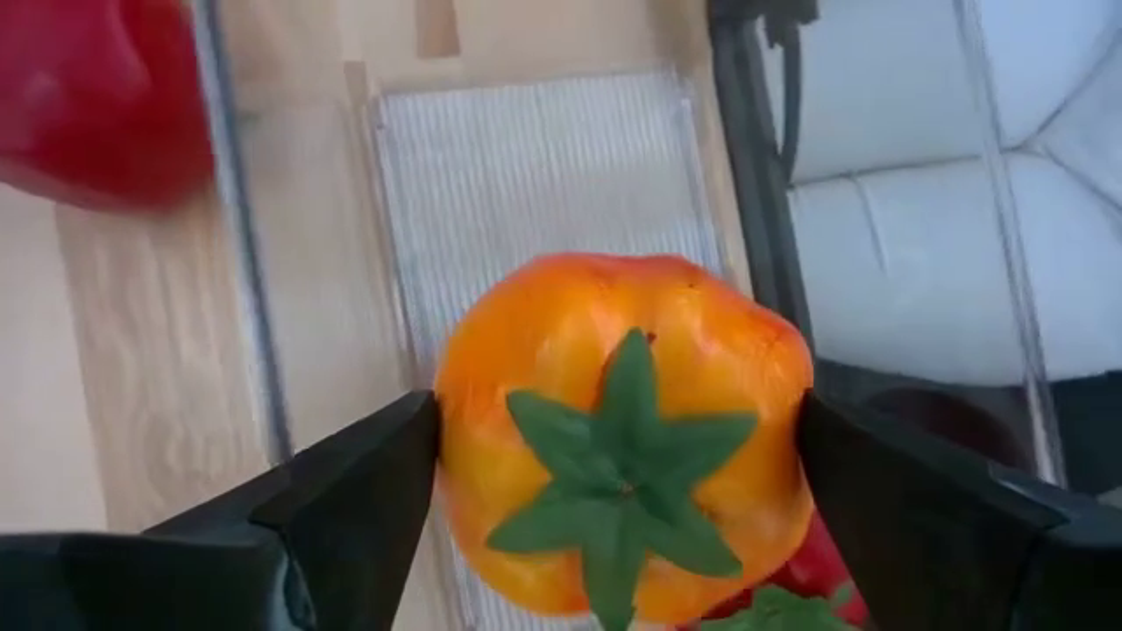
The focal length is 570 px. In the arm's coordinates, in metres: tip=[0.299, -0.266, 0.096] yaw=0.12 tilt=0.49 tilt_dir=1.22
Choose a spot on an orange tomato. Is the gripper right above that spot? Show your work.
Orange tomato: at (623, 439)
Going straight down, the gripper lands at: (618, 419)
Gap right in the image ≈ -0.004 m
Gap up in the image ≈ -0.002 m
Image right, in the arm's axes = (cos(yaw), sin(yaw)) = (cos(0.12), sin(0.12)) = (0.993, 0.120)
Image up, in the arm's axes = (-sin(yaw), cos(yaw)) = (-0.120, 0.993)
Move = gap right × image right + gap up × image up = -0.004 × (0.993, 0.120) + (-0.002) × (-0.120, 0.993) = (-0.004, -0.002) m
New position = tip + move = (0.299, -0.266) + (-0.004, -0.002) = (0.295, -0.268) m
Length of the move = √((-0.004)² + (-0.002)²) = 0.004 m
Lined up (within 0.02 m)? 0.004 < 0.02, so yes
